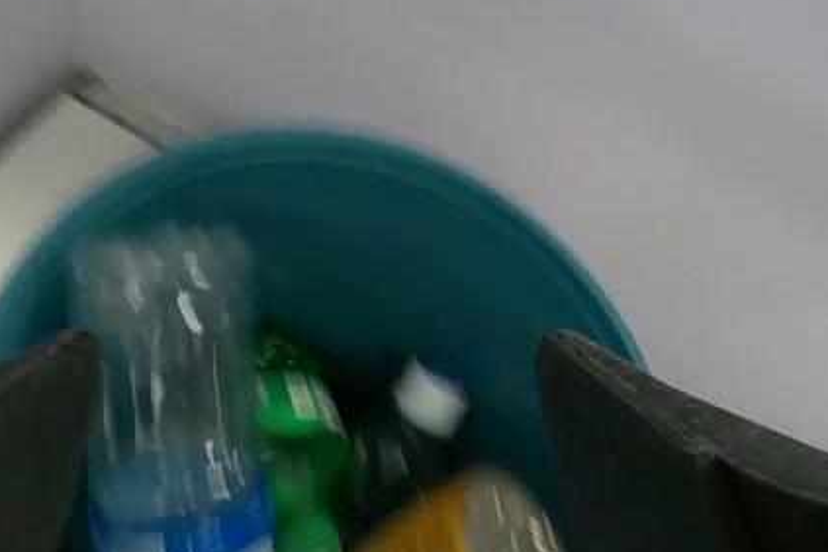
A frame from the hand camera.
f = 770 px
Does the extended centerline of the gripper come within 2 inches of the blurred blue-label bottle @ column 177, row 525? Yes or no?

no

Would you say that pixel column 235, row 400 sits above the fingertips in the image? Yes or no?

no

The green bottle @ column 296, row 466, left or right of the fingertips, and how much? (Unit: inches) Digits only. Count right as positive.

-0.6

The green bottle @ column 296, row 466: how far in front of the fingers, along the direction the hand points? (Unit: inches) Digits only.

2.5

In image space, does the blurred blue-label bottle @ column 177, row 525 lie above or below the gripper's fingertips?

below

